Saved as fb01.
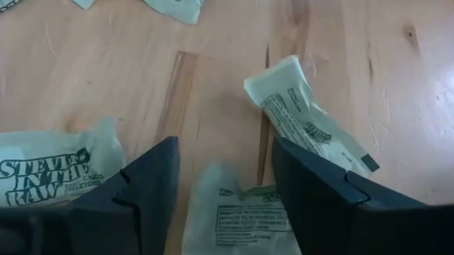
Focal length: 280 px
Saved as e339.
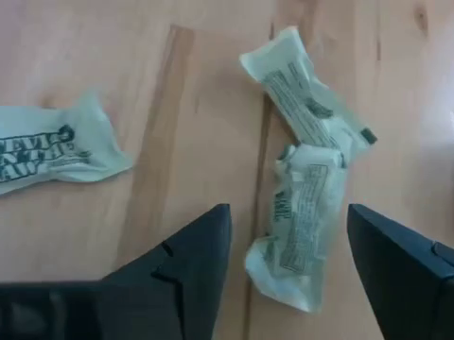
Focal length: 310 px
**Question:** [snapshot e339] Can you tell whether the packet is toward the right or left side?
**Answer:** Right.

